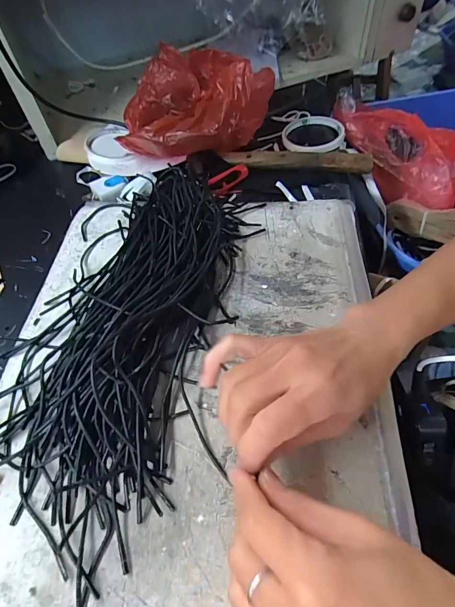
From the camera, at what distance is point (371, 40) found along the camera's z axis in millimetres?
609

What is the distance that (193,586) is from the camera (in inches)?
8.31

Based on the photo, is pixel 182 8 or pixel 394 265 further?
pixel 182 8

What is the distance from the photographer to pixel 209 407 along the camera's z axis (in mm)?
275

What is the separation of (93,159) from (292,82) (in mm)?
367

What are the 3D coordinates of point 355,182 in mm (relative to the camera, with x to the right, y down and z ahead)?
(165, -155, 471)

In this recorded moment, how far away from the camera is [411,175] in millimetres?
622

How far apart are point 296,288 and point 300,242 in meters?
0.059

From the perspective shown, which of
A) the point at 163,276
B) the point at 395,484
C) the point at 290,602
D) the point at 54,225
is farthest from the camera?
the point at 54,225

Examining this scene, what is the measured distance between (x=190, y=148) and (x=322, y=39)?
372 millimetres

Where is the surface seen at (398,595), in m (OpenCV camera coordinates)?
(0.064, 0.110, 0.138)

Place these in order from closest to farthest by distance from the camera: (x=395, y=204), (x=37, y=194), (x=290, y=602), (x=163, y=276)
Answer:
(x=290, y=602) < (x=163, y=276) < (x=37, y=194) < (x=395, y=204)

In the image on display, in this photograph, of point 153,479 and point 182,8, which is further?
point 182,8

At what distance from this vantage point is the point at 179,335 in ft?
1.014

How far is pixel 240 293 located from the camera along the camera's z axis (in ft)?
1.107

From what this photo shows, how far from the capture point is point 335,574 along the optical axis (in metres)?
0.139

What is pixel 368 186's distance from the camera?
1.588 ft

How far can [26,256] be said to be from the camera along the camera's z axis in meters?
0.430

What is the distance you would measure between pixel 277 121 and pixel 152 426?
493 millimetres

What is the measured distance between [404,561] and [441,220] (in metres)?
0.562

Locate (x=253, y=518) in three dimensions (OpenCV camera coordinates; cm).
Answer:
(1.2, 9.7, 16.5)

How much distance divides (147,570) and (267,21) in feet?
2.414

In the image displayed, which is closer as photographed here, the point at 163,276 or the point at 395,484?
the point at 395,484
